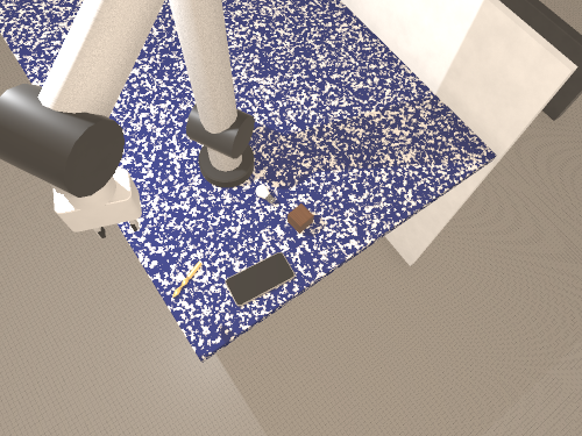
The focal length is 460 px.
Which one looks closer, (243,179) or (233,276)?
(233,276)

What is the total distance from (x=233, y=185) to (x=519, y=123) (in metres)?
0.695

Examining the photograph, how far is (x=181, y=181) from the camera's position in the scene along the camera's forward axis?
1126mm

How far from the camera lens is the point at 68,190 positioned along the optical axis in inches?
21.20

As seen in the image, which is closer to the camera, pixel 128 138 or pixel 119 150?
pixel 119 150

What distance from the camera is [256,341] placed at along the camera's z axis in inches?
72.48

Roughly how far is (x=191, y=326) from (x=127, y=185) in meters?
0.409

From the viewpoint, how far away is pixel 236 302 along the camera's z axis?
1000 mm

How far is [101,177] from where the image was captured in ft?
1.930

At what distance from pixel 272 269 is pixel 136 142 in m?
0.476

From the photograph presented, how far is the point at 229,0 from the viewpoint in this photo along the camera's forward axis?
1387 mm

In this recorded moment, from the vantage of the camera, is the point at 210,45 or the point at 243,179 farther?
the point at 243,179

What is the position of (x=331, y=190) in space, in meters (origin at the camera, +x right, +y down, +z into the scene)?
(0.098, -0.068, 1.131)

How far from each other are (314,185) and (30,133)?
27.72 inches

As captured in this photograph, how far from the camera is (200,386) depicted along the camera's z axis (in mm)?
1766

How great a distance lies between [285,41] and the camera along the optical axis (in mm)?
1328

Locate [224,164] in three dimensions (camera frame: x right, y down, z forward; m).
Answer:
(-0.154, -0.123, 1.073)
